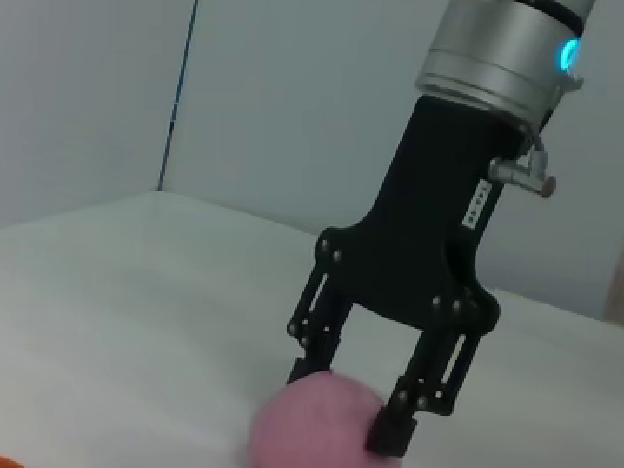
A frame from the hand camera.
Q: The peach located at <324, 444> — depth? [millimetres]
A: 428 mm
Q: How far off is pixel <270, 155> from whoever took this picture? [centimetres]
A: 87.9 cm
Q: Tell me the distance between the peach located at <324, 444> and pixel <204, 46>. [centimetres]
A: 51.4 cm
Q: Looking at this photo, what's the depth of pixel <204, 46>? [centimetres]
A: 87.2 cm
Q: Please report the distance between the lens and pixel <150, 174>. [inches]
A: 34.7 in
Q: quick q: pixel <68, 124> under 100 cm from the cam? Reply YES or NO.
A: YES
